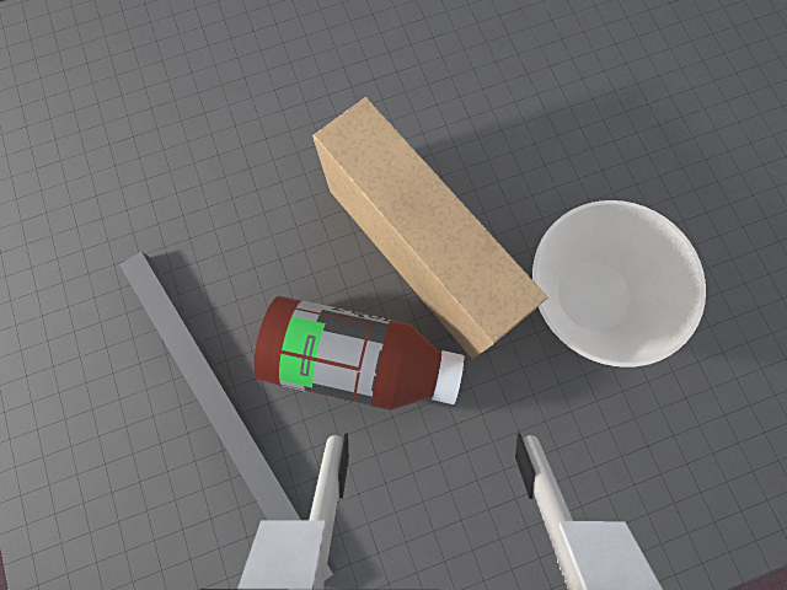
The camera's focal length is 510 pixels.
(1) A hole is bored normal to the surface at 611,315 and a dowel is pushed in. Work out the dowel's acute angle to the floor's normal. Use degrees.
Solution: 0°.
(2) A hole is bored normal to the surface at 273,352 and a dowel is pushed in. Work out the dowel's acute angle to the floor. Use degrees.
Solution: 69°.
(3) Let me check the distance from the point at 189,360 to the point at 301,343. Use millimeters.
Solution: 88 mm.
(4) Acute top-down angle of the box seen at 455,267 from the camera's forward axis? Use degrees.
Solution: 36°.
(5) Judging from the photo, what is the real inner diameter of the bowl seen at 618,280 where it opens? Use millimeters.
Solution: 97 mm.
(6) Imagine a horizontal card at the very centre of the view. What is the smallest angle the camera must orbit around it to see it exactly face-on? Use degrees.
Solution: 13°.
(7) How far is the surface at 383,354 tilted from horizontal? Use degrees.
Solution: 6°.
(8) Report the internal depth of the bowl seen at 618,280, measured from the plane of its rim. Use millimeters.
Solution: 39 mm.
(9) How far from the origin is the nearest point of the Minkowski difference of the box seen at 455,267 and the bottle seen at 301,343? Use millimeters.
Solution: 7 mm.
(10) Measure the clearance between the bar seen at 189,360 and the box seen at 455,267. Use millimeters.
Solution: 128 mm.
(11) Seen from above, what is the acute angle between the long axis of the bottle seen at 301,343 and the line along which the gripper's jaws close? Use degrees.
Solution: 13°.
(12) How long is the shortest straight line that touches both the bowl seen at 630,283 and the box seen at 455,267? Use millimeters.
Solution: 4 mm.
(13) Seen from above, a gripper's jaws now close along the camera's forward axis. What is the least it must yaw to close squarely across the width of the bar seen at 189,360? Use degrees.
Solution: 56°.
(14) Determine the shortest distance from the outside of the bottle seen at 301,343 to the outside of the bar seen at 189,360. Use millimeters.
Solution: 25 mm.
